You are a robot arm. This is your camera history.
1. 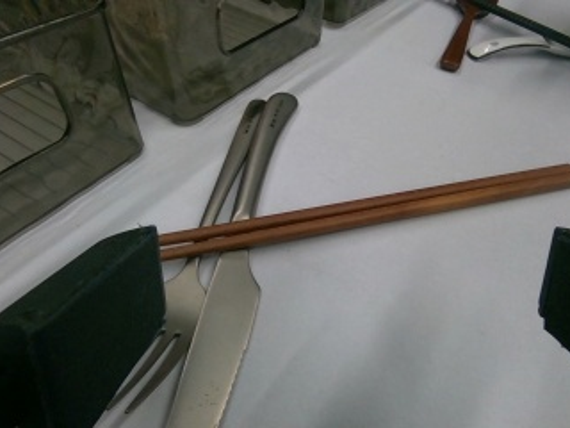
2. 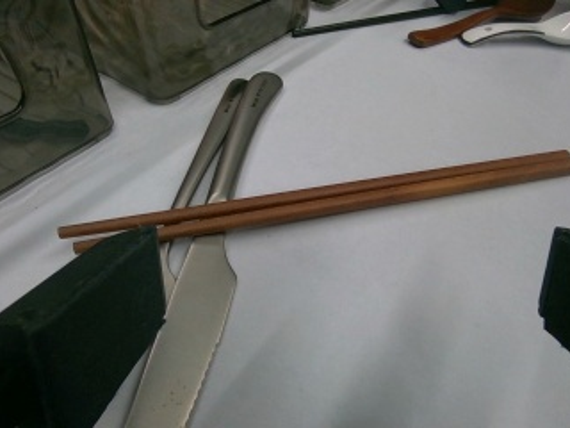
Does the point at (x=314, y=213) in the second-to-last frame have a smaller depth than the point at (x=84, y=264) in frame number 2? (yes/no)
No.

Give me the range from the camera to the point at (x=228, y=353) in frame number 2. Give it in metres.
0.13

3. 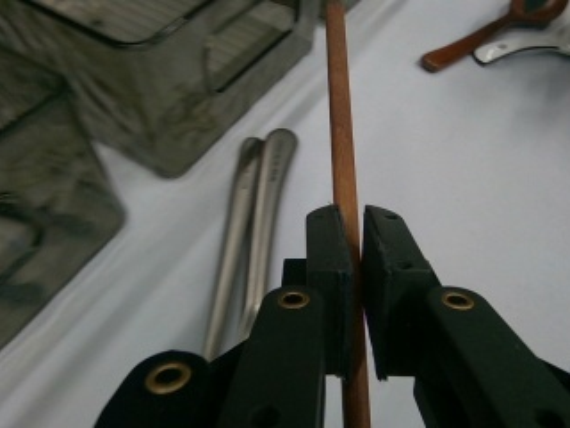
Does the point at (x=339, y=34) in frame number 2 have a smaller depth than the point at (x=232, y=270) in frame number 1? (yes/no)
No.

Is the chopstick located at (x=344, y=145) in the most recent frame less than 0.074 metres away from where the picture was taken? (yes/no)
No.

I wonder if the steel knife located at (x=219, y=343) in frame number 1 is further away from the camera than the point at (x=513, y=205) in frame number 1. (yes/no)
No.

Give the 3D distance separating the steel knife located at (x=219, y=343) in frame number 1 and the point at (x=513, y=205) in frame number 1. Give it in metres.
0.17

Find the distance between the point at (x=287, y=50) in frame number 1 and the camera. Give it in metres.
0.28

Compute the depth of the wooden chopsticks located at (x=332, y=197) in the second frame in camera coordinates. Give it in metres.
0.17

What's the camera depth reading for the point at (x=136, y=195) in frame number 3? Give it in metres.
0.20

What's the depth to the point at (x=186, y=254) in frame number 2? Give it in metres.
0.15

